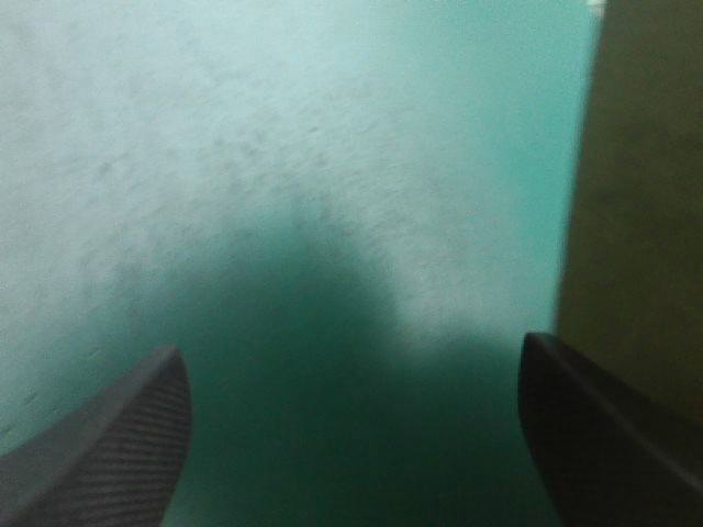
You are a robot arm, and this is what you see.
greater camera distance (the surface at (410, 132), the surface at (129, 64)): the surface at (410, 132)
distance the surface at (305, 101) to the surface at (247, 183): 94 millimetres
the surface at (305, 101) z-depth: 412 millimetres
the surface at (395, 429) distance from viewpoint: 362 millimetres
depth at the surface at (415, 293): 416 millimetres
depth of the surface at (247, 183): 356 millimetres
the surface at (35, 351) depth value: 255 millimetres
